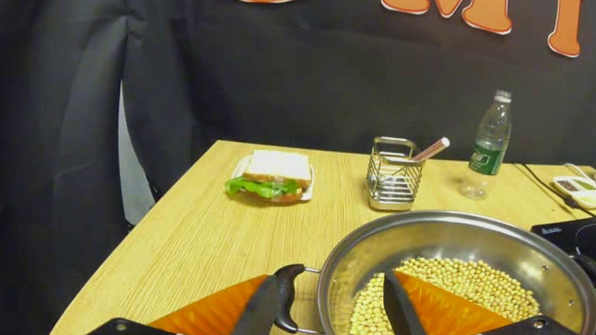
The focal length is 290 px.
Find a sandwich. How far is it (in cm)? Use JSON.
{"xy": [275, 175], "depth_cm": 43.1}
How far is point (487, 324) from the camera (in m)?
0.077
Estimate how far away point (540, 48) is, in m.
0.651
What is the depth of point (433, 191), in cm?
51.6
